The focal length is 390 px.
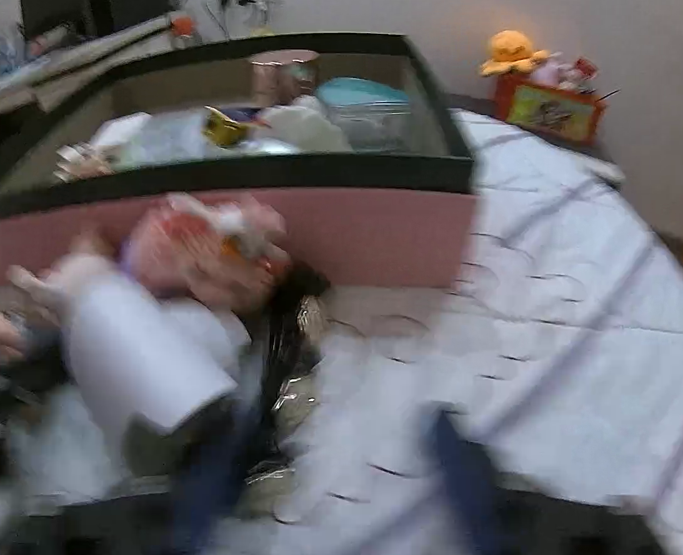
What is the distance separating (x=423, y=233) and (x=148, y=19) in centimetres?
139.3

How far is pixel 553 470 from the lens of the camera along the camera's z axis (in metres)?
0.099

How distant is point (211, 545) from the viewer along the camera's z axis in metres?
0.088

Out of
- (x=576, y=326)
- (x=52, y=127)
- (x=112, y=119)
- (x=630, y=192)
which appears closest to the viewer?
(x=576, y=326)

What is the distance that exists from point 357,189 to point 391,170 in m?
0.013

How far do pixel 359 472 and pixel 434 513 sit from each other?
0.026 metres

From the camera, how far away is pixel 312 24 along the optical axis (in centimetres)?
110.8

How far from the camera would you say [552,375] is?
0.407 ft

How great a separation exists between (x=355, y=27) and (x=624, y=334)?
1290mm

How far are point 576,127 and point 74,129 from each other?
3.936ft

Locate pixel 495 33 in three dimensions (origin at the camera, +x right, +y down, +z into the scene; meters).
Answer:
(0.495, -0.799, 0.990)

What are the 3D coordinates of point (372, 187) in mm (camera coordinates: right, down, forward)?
(10, -30, 124)

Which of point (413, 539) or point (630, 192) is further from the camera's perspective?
point (630, 192)

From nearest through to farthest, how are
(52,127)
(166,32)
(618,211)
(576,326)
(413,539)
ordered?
(413,539), (576,326), (618,211), (52,127), (166,32)

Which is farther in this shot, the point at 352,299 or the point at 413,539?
the point at 352,299

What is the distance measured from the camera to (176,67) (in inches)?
11.41

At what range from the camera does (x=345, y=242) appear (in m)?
0.140

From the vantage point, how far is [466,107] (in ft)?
3.540

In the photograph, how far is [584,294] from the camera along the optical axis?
0.151 meters

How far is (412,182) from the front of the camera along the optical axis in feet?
0.403

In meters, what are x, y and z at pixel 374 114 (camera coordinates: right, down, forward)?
(0.018, -0.089, 0.196)

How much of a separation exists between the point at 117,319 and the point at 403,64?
0.291 metres

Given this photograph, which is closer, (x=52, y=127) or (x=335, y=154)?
(x=335, y=154)
